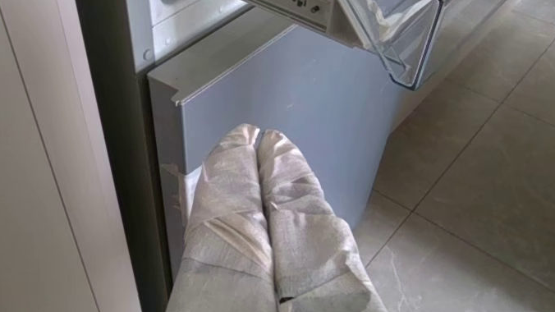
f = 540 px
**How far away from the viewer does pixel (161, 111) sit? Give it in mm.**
529

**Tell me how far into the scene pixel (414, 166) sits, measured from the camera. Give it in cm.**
160.0

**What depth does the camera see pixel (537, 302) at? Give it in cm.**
132.9

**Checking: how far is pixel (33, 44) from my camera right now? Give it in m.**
0.424

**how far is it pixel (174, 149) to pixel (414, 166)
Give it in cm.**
115.8

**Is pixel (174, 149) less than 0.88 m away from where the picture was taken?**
Yes

